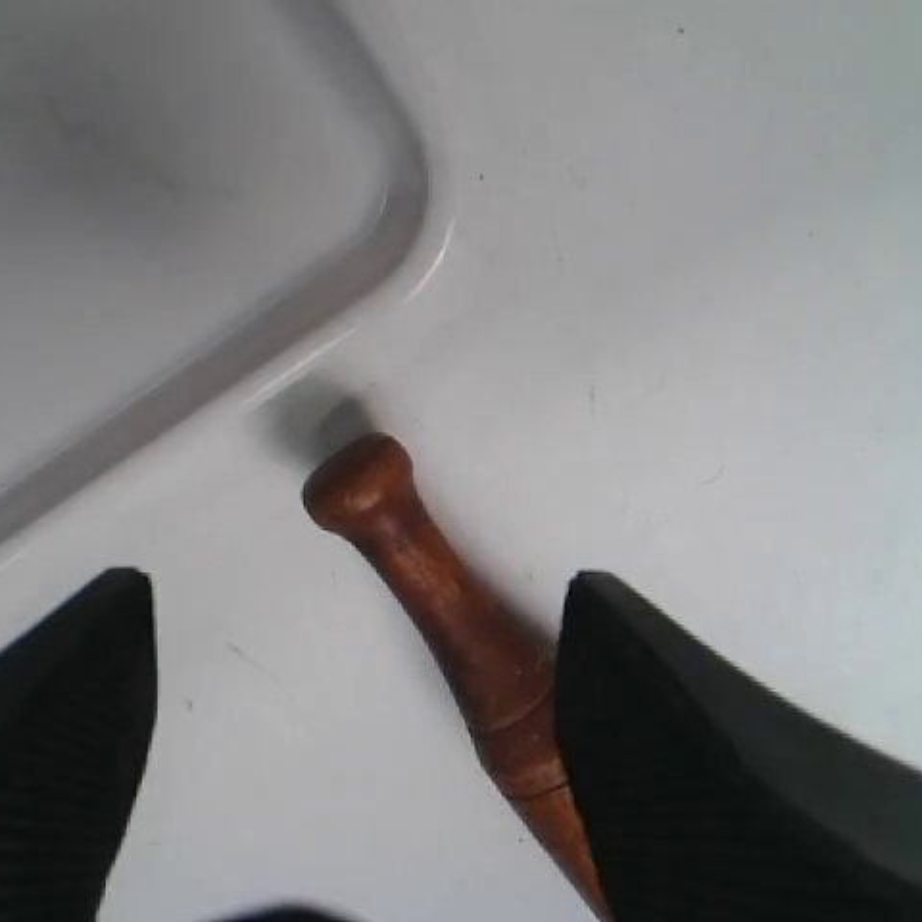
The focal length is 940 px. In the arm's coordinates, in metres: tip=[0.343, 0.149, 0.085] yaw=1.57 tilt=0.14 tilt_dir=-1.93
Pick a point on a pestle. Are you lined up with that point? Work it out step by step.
Pestle: pixel (442, 594)
Where the gripper would land: (400, 469)
Error right in the image ≈ 0.010 m
Error up in the image ≈ -0.026 m
Image right, in the arm's axes = (cos(yaw), sin(yaw)) = (cos(1.57), sin(1.57)) = (0.001, 1.000)
Image up, in the arm's axes = (-sin(yaw), cos(yaw)) = (-1.000, 0.001)
Move = error right × image right + error up × image up = 0.010 × (0.001, 1.000) + (-0.026) × (-1.000, 0.001) = (0.026, 0.010) m
Target = tip + move = (0.343, 0.149) + (0.026, 0.010) = (0.369, 0.159) m
Distance to move = √(0.026² + 0.010²) = 0.028 m
Lined up (within 0.02 m)? 0.028 ≥ 0.02, so no
